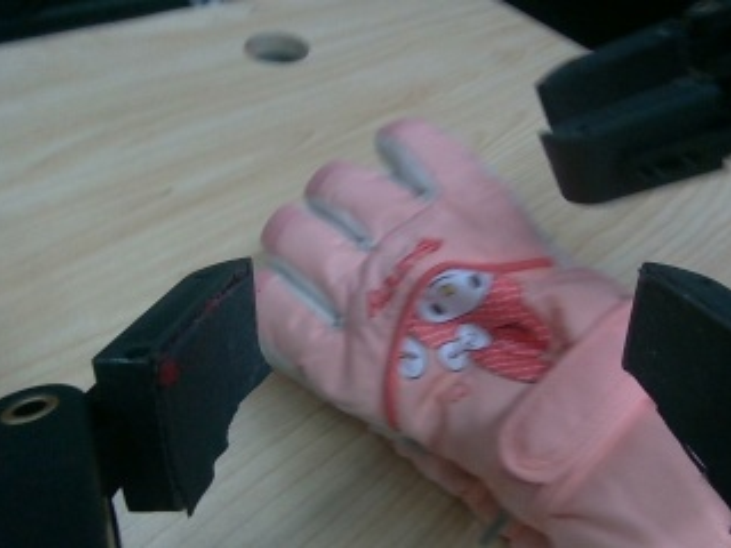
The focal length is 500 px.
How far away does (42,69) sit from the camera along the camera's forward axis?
1.134ft

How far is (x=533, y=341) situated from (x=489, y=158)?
0.211 meters

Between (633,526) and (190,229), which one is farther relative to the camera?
(190,229)

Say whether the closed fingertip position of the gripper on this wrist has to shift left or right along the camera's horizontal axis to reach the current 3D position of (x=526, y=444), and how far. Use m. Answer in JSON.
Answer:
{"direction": "right", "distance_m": 0.026}

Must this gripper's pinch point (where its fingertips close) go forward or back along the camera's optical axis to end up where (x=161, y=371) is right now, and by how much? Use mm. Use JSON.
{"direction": "back", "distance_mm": 49}

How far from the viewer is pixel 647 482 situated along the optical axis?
122 millimetres

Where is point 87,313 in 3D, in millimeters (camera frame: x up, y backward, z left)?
(-18, -231, 125)

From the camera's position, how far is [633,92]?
0.472ft

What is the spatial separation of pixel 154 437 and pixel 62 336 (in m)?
0.190

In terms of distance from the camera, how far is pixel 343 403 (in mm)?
164

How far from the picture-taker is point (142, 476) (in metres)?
0.065

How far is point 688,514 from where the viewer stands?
11.4cm

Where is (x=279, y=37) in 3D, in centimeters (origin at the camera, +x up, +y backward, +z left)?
(19.1, -40.5, 6.8)

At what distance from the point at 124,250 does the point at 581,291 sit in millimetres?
216

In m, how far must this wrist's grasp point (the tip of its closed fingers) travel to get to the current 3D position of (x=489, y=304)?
0.045

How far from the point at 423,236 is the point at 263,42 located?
30.5 cm

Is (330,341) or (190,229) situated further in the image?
(190,229)

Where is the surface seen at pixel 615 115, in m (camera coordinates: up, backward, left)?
(0.038, -0.116, -0.061)

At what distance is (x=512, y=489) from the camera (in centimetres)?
13.2

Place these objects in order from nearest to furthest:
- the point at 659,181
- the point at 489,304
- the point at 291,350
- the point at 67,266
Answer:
the point at 659,181 < the point at 489,304 < the point at 291,350 < the point at 67,266

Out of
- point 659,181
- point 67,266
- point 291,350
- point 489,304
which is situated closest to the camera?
point 659,181

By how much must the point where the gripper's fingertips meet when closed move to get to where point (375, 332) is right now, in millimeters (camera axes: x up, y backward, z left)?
(-11, -48, 13)

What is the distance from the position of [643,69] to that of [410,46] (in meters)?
0.308

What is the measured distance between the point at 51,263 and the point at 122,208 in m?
0.045

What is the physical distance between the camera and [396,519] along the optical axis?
0.186m

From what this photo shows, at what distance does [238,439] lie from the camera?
0.201 meters

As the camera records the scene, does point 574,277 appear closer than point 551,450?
No
